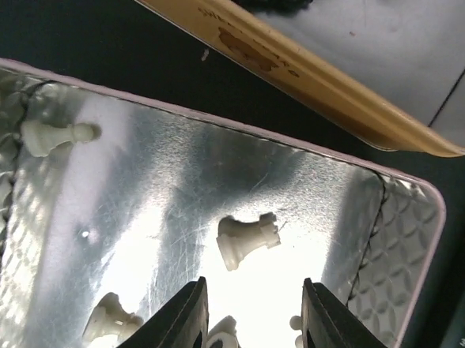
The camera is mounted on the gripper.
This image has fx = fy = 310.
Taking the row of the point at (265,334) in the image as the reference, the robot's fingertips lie above it.
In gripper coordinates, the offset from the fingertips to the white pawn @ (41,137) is 9.2 centimeters left, 3.6 centimeters up and 5.4 centimeters forward.
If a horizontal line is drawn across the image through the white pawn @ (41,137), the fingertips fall below it.
